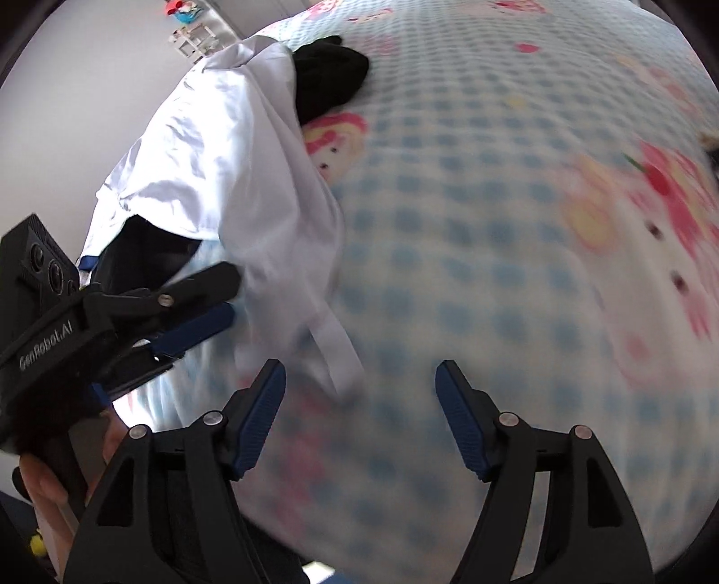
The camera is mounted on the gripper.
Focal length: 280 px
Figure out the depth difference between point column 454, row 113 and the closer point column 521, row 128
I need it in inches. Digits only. 1.2
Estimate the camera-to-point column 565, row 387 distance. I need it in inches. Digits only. 3.4
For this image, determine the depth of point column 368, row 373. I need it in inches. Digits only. 5.0
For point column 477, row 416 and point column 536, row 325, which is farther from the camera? point column 536, row 325
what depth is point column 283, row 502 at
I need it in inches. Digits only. 4.8
